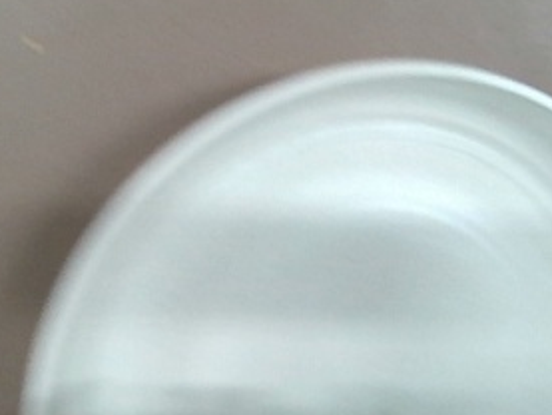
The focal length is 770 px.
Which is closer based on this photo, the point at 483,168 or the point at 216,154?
the point at 216,154

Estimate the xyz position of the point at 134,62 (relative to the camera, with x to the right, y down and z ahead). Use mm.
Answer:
(-39, -39, 209)

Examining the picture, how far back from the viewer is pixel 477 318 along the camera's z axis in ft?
0.77

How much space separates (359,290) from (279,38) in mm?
76

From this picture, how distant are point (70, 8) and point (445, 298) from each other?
135mm

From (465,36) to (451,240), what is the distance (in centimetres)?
6.0

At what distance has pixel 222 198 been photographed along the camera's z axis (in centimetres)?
20.8

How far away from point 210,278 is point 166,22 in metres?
0.07

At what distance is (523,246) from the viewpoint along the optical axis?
0.23 m

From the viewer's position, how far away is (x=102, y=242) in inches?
7.43

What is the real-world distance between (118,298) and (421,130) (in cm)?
9.5

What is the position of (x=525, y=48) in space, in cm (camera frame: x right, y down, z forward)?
(7.5, -4.8, 23.4)

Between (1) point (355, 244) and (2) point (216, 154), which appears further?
(1) point (355, 244)

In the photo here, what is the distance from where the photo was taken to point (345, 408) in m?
0.23

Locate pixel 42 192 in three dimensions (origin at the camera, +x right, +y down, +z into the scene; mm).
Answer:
(-64, -4, 208)

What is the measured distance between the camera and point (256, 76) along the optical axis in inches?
8.54

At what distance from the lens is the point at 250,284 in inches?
8.58

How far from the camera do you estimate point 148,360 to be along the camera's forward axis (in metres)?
0.21

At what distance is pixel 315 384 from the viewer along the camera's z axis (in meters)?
0.23

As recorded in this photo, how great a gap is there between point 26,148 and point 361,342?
0.11 metres
